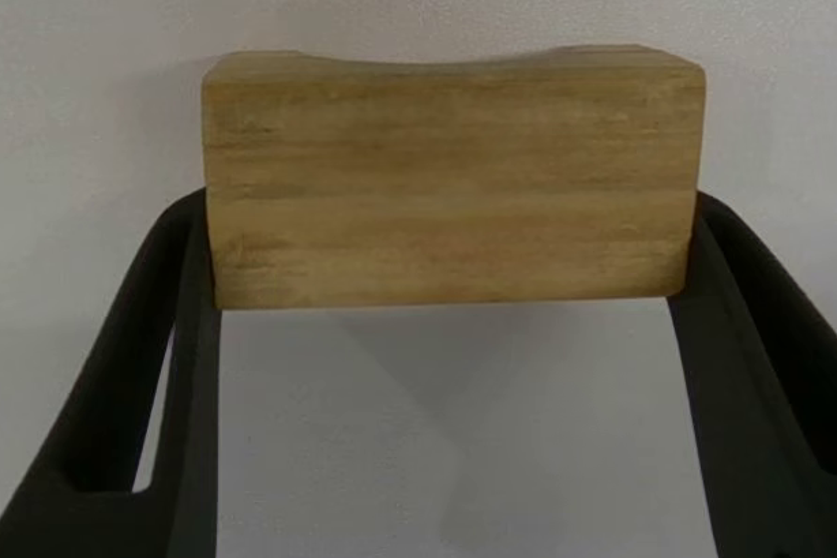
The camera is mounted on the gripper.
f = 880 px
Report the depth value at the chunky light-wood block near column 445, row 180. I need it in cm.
11.1 centimeters
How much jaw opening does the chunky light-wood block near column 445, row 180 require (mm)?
30 millimeters
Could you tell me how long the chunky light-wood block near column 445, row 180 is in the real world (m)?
0.062 meters
